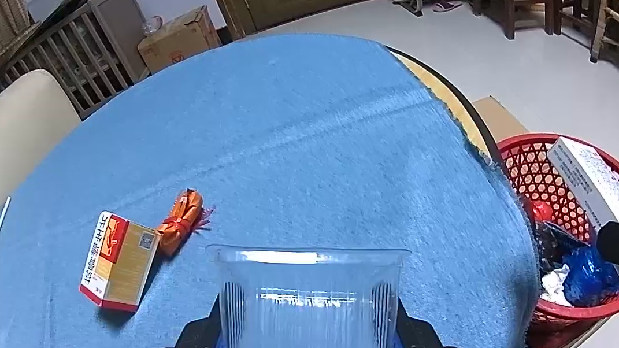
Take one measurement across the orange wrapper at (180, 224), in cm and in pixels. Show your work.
True span ≈ 7.4 cm
Edges: (160, 255), (201, 194)
Span in pixels = √((201 - 160)² + (255 - 194)²) = 73 px
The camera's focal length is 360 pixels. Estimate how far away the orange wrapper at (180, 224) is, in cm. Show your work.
Distance from the camera = focal length · true span / span in pixels = 360 · 7.4 / 73 = 36.5 cm
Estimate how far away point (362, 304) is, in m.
0.087
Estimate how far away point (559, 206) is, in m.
0.399
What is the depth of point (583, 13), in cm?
143.5
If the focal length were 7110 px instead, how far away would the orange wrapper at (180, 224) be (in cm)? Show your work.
Distance from the camera = focal length · true span / span in pixels = 7110 · 7.4 / 73 = 720.7 cm
